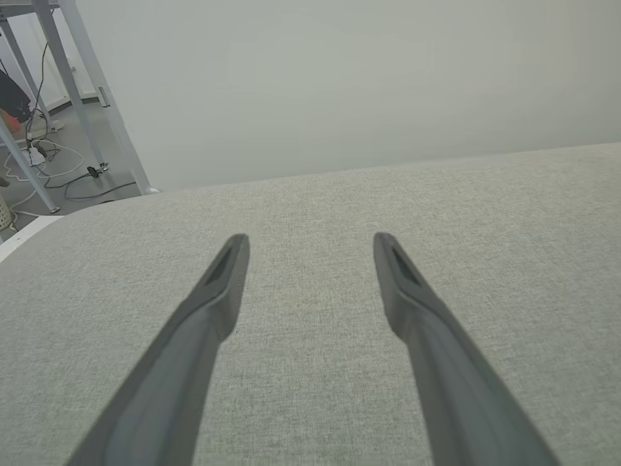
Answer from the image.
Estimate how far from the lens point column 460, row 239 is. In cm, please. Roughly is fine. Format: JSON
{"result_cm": 26}
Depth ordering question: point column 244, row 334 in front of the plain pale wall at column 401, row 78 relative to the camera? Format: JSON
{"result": true}
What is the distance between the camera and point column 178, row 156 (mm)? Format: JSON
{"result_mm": 630}
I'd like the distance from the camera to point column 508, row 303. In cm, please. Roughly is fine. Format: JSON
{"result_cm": 21}
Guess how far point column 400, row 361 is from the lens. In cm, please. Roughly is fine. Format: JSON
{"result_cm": 19}
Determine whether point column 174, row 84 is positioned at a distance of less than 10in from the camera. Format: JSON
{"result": false}
